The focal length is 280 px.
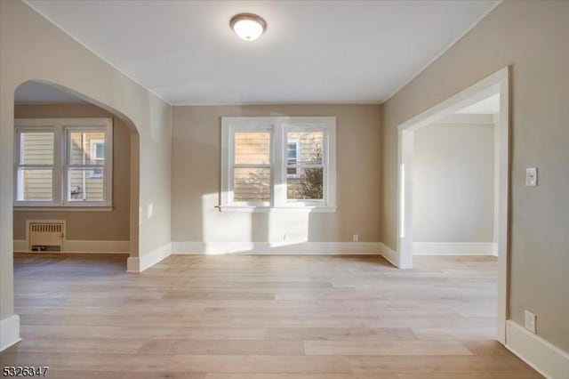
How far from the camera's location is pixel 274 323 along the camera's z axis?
2291 millimetres

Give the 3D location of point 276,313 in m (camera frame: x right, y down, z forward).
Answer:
(-0.07, 1.11, 2.47)

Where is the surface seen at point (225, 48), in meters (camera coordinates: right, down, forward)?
(-0.58, -1.39, 2.73)

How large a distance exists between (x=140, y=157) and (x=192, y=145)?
1.06 m

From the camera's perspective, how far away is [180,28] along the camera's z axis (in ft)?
7.85

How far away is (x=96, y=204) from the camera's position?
4.63 meters

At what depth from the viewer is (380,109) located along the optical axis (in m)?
4.59

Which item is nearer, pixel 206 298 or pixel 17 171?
pixel 206 298

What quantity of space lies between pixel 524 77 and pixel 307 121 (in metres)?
3.05

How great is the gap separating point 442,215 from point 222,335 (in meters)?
4.15

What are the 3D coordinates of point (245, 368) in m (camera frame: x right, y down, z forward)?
(-0.24, 1.12, 1.73)

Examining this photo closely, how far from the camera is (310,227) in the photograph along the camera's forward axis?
15.2ft

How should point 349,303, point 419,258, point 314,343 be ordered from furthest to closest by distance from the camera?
1. point 419,258
2. point 349,303
3. point 314,343

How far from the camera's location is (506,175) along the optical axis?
196cm

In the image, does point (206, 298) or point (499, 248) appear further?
point (206, 298)

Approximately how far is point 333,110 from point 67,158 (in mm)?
4541

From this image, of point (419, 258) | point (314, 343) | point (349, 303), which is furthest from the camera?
point (419, 258)

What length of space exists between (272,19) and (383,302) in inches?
108

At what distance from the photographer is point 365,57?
2.92 meters

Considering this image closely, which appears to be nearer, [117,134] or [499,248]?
[499,248]

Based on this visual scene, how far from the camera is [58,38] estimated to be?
92.8 inches

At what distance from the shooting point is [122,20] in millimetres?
2264

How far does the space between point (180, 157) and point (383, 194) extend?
340cm
